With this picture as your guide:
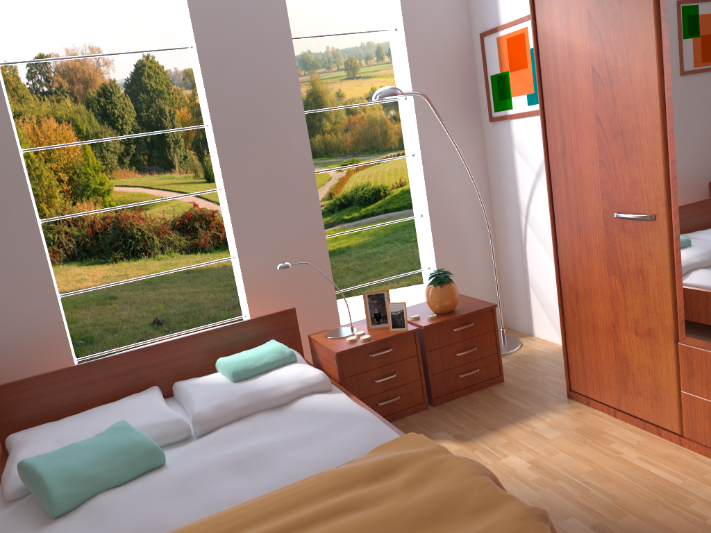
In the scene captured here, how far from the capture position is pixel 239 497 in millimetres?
1940

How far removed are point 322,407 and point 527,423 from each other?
3.12 ft

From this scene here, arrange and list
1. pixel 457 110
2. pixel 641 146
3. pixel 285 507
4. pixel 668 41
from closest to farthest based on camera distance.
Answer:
pixel 285 507
pixel 668 41
pixel 641 146
pixel 457 110

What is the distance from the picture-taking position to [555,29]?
250 cm

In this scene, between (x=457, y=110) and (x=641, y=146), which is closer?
(x=641, y=146)

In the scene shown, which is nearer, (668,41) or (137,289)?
(668,41)

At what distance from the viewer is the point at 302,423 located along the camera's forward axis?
7.99ft

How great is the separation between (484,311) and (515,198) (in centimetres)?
90

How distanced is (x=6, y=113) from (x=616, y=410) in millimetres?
3012

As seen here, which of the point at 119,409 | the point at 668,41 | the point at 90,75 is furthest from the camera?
the point at 90,75

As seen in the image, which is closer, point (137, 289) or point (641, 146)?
point (641, 146)

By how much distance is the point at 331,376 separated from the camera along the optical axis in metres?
2.93

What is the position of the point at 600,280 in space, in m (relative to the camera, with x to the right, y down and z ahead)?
(1.03, 0.06, 2.58)

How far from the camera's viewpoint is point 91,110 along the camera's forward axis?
189 inches

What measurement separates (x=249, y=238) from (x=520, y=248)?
1.64 m

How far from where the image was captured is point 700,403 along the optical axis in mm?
2272

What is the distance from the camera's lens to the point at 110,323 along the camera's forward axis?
5024mm

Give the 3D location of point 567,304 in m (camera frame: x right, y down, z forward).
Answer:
(0.96, 0.17, 2.80)

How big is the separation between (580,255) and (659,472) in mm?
906

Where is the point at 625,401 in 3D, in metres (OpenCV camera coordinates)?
(1.14, 0.57, 2.61)

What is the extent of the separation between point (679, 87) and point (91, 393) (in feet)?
8.83

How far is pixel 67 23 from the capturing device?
184 inches

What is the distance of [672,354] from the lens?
2331 millimetres
